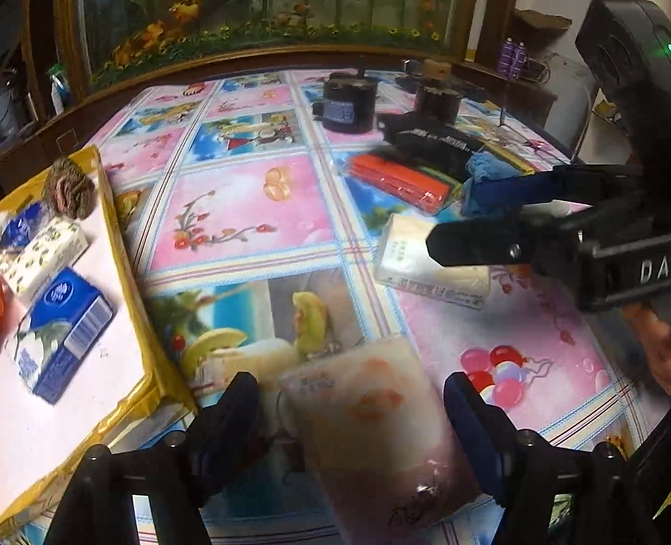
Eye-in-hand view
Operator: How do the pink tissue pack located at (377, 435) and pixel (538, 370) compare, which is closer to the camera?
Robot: the pink tissue pack located at (377, 435)
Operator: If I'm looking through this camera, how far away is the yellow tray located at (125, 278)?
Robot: approximately 11.7 cm
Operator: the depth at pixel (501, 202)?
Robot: approximately 17.6 cm
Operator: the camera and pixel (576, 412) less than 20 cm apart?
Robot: yes
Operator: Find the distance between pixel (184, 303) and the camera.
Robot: approximately 16.0 cm
